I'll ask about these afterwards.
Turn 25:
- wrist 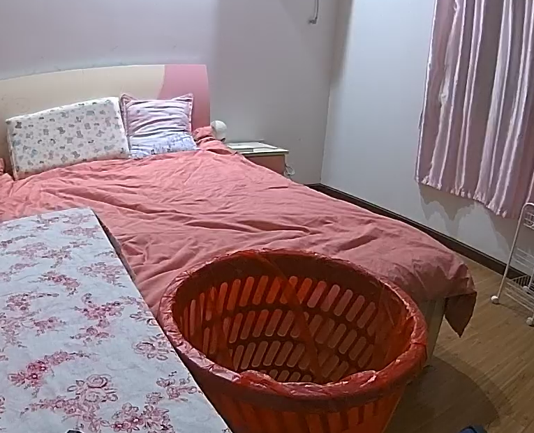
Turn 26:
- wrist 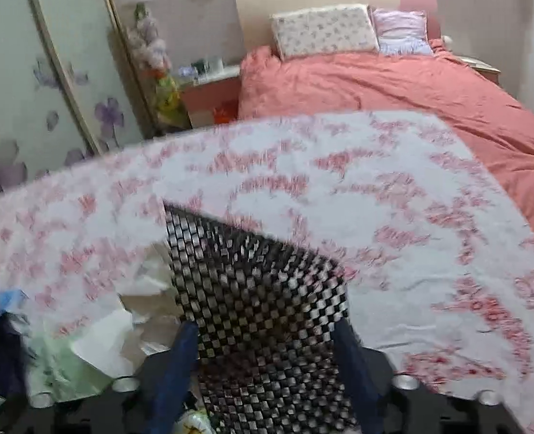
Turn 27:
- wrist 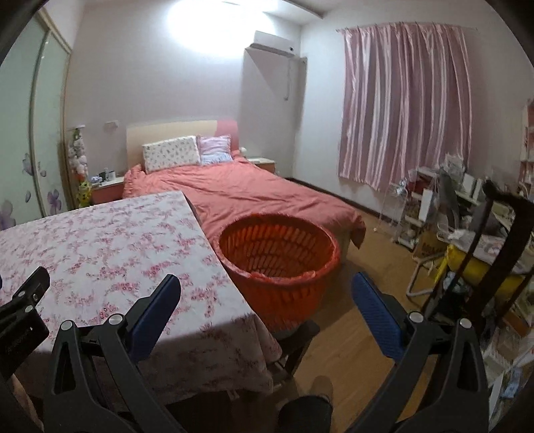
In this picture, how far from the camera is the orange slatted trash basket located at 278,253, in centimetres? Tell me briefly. 60 centimeters, roughly.
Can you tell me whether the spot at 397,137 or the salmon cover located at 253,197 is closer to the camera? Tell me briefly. Going with the salmon cover located at 253,197.
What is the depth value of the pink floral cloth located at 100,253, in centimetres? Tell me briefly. I'd estimate 33 centimeters.
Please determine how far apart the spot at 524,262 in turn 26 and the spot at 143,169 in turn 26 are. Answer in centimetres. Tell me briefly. Best guess: 37 centimeters.
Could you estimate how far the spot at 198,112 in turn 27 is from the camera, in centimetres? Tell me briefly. 229 centimeters from the camera.
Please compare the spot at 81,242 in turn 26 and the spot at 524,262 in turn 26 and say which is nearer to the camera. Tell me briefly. The spot at 524,262 in turn 26 is in front.
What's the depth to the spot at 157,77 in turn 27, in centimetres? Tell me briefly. 180 centimeters.
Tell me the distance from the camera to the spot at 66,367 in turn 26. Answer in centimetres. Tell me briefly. The depth is 12 centimeters.
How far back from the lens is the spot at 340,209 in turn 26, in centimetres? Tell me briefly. Its depth is about 21 centimeters.
